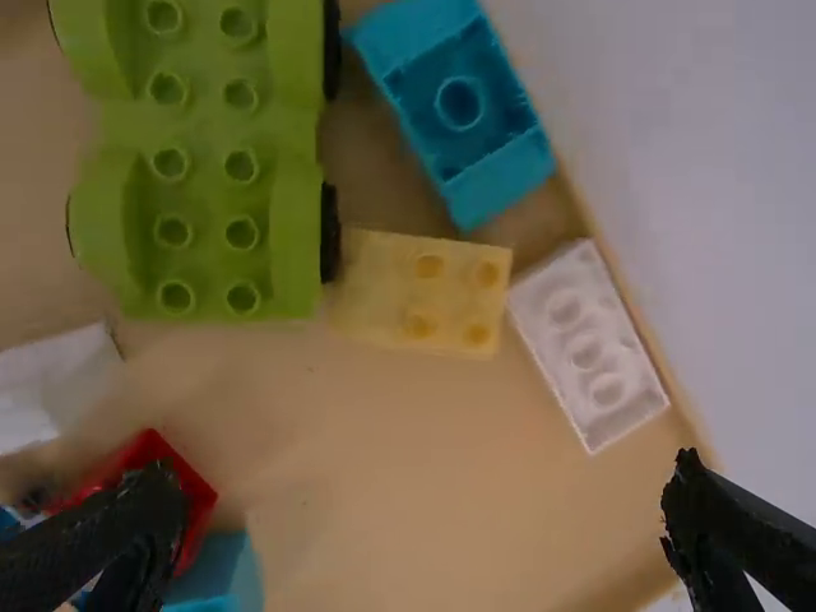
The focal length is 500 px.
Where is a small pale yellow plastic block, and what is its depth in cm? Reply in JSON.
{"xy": [422, 295], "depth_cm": 13.5}
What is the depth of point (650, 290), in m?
0.171
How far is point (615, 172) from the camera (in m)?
0.160
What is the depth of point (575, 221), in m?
0.153
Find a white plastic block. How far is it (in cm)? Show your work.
Pixel: (588, 346)
Endpoints: (542, 371), (631, 323)
Span in the image = √((631 - 542)² + (371 - 323)²) = 101 px
Physical span ≈ 3.2 cm
Depth = focal length · physical span / span in the image = 500 · 3.2 / 101 = 15.8 cm
